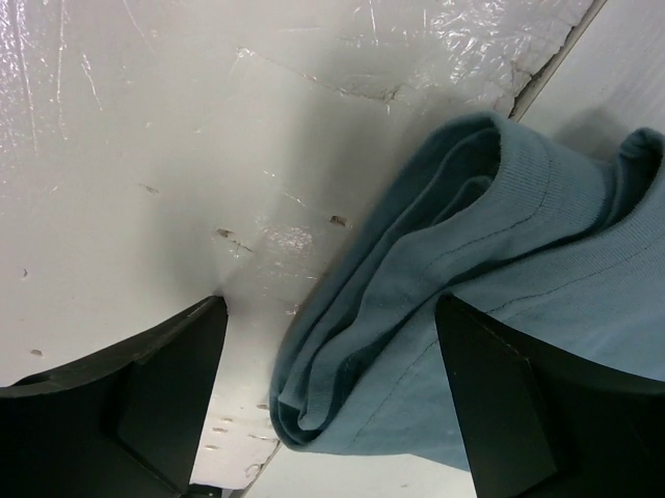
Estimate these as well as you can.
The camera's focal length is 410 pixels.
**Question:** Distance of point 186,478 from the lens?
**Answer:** approx. 11.1 centimeters

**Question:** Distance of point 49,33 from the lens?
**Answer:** approx. 9.4 centimeters

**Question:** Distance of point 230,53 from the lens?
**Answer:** approx. 9.9 centimeters

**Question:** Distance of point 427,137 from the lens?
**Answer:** approx. 11.4 centimeters

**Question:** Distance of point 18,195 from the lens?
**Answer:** approx. 11.8 centimeters

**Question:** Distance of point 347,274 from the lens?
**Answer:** approx. 13.9 centimeters

